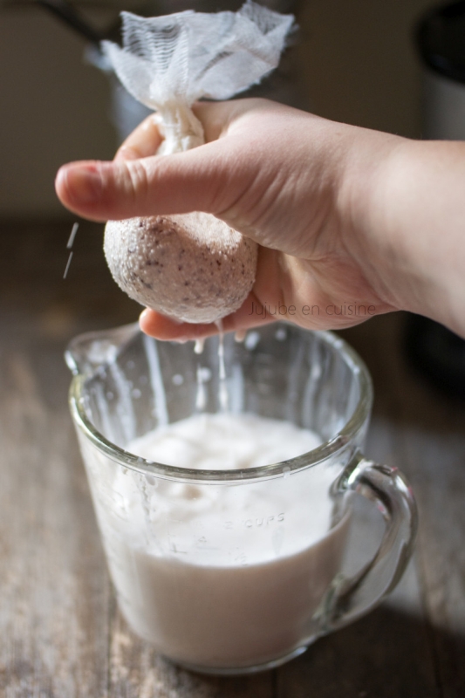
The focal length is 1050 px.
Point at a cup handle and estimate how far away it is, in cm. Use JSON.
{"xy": [390, 546], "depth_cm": 46.0}
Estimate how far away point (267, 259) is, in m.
0.46
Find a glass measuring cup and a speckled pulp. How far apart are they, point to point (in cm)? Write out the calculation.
Glass measuring cup: pixel (236, 520), depth ≈ 44.2 cm
Speckled pulp: pixel (182, 263), depth ≈ 40.2 cm
Difference in the image plane ≈ 10.7 cm
Depth difference = 44.2 - 40.2 = 4.0 cm
Total distance = √(difference in the image plane² + depth difference²) = √(10.7² + 4.0²) = 11.4 cm
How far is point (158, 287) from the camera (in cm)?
40.5
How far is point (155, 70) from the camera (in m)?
0.41
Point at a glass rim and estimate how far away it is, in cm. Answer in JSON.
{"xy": [247, 472], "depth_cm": 41.5}
